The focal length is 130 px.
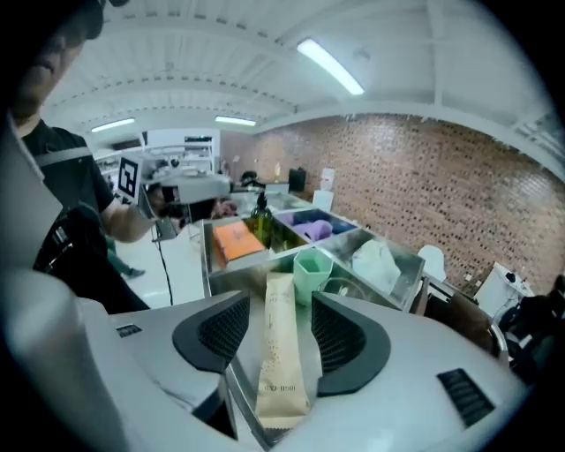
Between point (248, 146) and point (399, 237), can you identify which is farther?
point (248, 146)

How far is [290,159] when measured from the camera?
470.4 cm

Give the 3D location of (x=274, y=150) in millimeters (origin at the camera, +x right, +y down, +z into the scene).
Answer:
(-90, -3211, 5279)

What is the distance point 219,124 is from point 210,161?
1.969 meters

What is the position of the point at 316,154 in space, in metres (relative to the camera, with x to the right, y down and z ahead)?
(1.229, -2.183, 3.763)

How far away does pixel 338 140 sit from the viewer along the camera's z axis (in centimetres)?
308.1

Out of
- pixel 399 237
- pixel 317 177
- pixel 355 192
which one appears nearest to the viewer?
pixel 399 237

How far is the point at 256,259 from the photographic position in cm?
23.0

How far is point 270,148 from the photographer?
216.57 inches

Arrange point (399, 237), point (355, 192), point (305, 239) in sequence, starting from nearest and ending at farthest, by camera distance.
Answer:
point (305, 239) < point (399, 237) < point (355, 192)

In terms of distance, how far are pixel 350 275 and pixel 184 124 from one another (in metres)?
7.251

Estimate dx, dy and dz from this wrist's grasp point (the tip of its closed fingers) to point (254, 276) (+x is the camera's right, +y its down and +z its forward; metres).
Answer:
(-0.033, 0.039, 0.118)

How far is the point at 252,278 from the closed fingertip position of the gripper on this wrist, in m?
0.129

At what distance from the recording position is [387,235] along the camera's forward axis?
2641 mm

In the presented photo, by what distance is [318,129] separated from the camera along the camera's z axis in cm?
346.7

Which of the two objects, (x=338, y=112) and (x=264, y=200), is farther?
(x=338, y=112)

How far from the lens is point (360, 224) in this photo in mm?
3143

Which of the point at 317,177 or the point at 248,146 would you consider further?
the point at 248,146

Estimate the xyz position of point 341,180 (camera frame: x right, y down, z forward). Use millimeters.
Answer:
(1760, -1217, 3328)

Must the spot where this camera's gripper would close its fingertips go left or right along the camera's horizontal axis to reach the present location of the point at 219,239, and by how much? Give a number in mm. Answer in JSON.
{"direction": "left", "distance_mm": 124}

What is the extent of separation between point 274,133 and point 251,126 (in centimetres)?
193.1

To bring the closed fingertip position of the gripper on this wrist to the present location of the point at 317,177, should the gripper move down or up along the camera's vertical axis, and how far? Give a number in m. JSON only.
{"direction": "up", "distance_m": 1.557}

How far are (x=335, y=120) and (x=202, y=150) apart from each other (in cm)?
505.5

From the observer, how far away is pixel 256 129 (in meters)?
5.972

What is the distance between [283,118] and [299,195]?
3199mm

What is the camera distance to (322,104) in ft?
9.995

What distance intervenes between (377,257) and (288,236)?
238 millimetres
